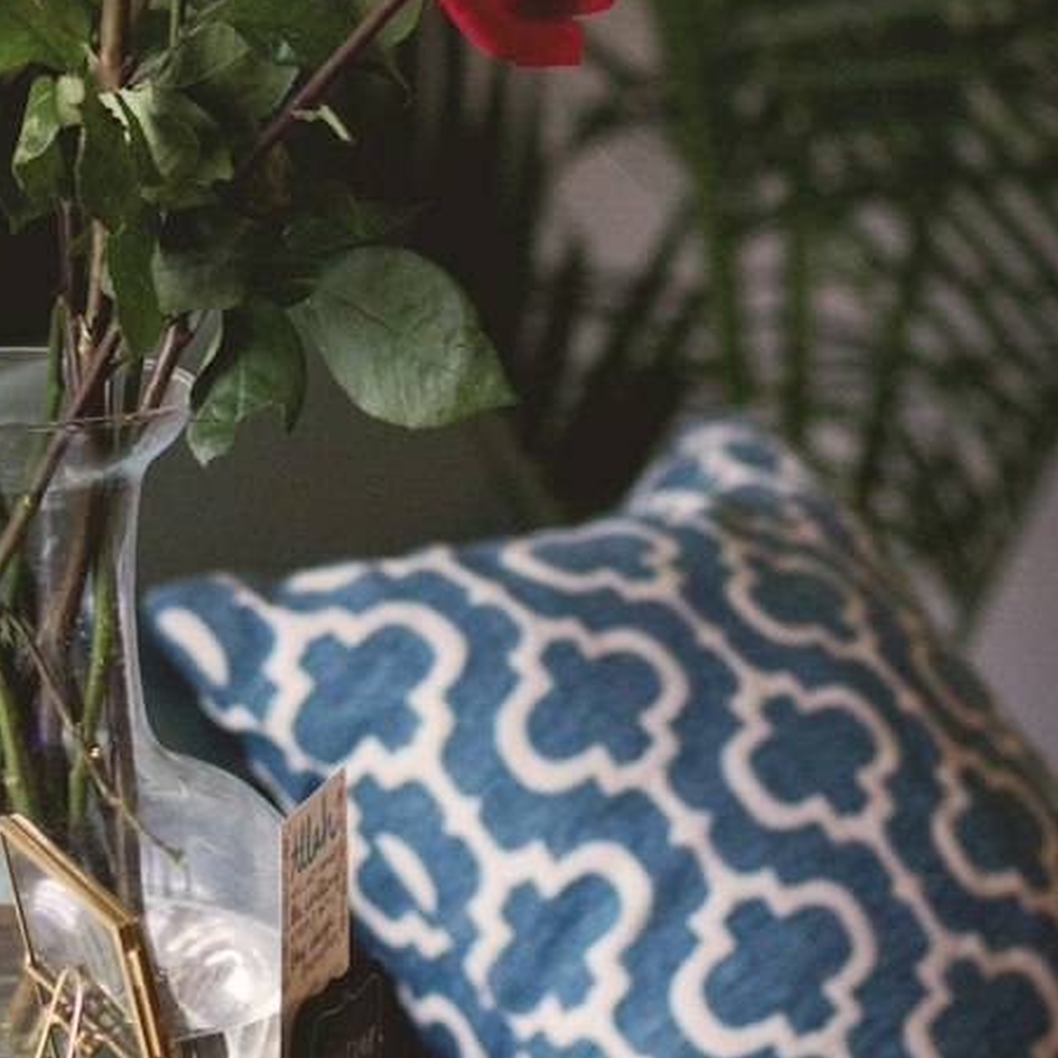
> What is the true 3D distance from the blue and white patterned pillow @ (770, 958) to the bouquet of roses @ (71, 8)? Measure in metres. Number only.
0.51
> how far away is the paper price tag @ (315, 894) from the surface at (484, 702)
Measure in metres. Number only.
0.36
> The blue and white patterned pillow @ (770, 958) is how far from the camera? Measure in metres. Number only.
1.65
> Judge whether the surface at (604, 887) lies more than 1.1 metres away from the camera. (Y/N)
Y
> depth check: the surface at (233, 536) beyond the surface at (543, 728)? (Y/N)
Y
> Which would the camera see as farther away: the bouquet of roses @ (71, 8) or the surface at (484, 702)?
surface at (484, 702)
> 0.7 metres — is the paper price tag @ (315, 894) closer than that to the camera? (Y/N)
N
